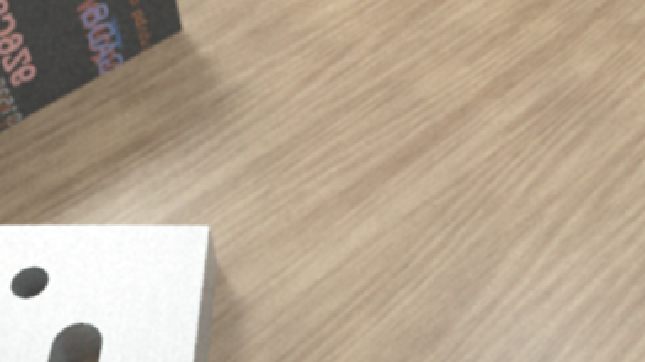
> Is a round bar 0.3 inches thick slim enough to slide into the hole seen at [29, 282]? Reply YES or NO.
YES
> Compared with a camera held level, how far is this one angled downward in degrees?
54
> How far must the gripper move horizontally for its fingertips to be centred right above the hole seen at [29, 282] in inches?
6.0
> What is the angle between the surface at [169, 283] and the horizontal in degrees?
0
